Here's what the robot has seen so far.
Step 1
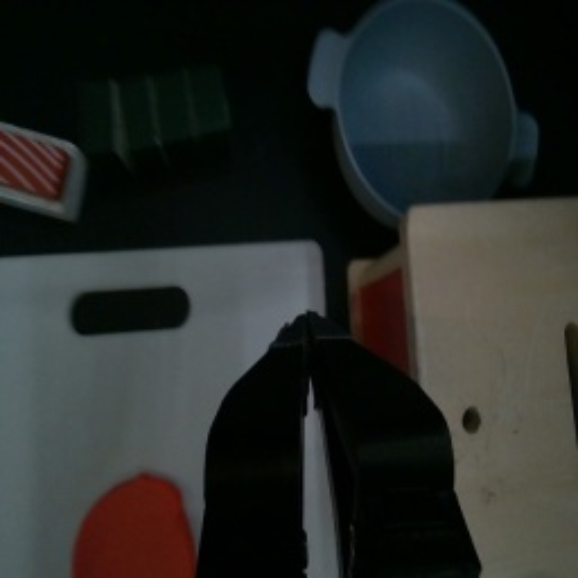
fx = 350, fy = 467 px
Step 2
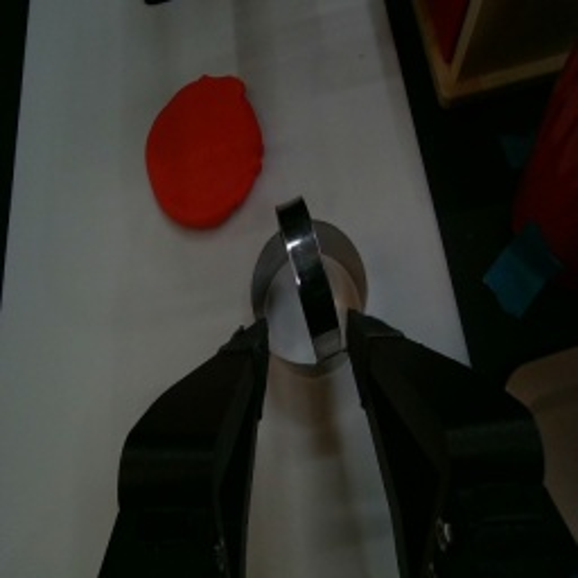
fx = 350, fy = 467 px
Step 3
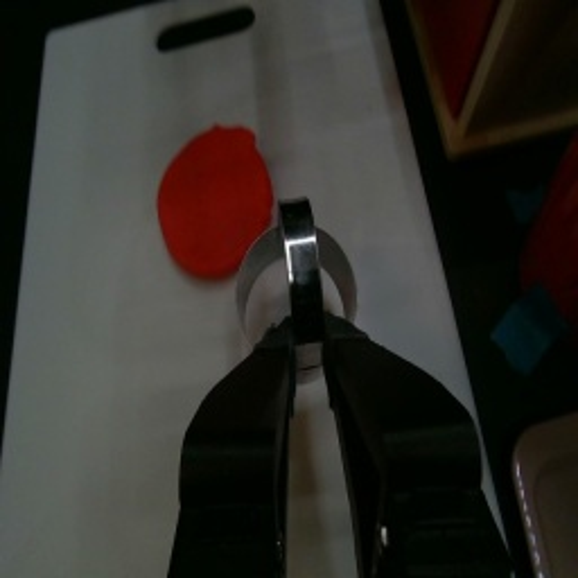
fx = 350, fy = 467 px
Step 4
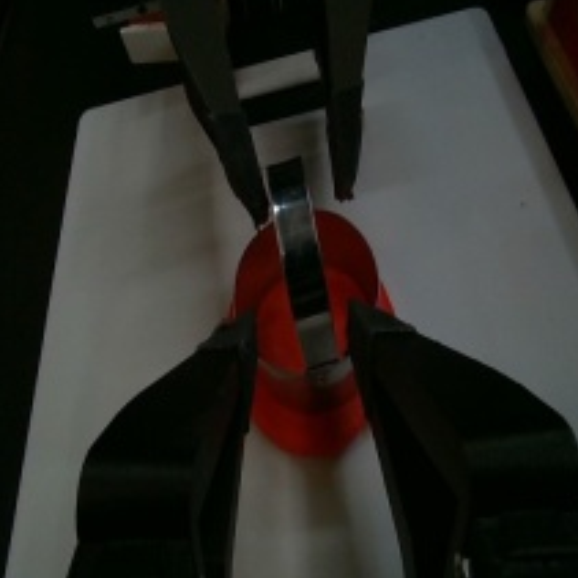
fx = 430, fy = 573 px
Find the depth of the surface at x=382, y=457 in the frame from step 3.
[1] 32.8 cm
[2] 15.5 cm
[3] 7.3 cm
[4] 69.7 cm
[3] 7.3 cm
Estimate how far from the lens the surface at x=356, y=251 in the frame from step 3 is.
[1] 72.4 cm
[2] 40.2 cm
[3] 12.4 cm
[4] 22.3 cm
[4] 22.3 cm
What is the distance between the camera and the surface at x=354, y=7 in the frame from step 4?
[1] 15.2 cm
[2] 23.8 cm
[1] 15.2 cm
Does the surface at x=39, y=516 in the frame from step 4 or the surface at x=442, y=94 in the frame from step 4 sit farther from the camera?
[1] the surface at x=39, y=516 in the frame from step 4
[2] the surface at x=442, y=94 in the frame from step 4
[2] the surface at x=442, y=94 in the frame from step 4
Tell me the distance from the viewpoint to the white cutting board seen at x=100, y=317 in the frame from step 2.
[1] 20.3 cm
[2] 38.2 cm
[1] 20.3 cm
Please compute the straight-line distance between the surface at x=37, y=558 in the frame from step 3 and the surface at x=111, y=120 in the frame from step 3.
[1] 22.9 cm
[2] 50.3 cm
[1] 22.9 cm
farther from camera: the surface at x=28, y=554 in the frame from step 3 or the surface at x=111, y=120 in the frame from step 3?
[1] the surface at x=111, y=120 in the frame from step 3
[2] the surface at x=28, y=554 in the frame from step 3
[1] the surface at x=111, y=120 in the frame from step 3
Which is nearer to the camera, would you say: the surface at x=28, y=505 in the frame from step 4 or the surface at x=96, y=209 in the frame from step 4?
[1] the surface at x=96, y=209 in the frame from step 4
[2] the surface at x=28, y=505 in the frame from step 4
[2] the surface at x=28, y=505 in the frame from step 4
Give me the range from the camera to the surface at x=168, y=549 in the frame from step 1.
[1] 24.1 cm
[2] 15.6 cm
[1] 24.1 cm
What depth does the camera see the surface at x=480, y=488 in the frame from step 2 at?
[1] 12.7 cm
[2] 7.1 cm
[2] 7.1 cm
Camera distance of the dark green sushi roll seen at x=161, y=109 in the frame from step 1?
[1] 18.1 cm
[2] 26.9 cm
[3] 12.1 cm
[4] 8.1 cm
[2] 26.9 cm
